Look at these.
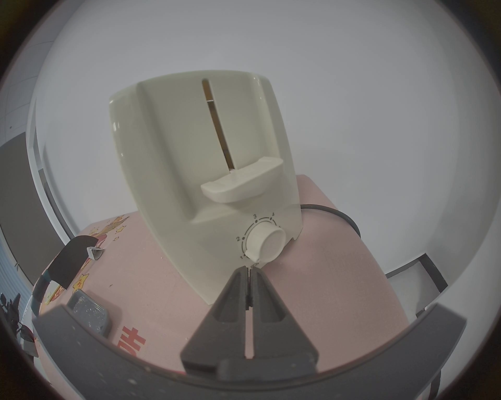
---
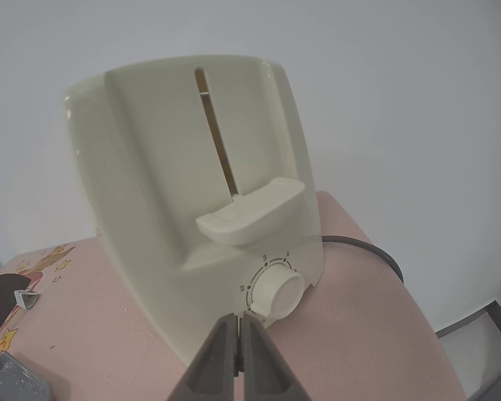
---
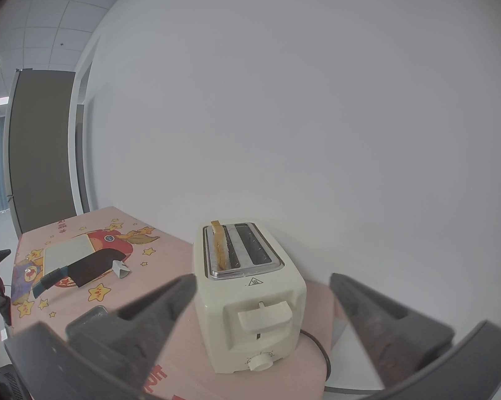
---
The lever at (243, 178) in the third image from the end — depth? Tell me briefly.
Looks like 2.5 inches.
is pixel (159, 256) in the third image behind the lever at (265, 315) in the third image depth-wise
Yep.
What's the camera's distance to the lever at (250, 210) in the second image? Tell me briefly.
I'd say 2.9 inches.
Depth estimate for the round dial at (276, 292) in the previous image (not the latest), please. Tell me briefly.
Depth: 3.4 inches.
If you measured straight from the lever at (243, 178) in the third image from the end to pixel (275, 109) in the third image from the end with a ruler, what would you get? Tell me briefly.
It's about 2.7 inches.
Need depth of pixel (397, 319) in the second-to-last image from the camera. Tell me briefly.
Depth: 3.7 inches.
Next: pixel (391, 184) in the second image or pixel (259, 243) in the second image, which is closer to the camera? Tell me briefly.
Closer: pixel (259, 243) in the second image
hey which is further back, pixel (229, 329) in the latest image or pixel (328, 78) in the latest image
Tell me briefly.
Pixel (328, 78) in the latest image.
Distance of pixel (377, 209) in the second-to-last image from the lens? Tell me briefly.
Somewhere near 12.9 inches.
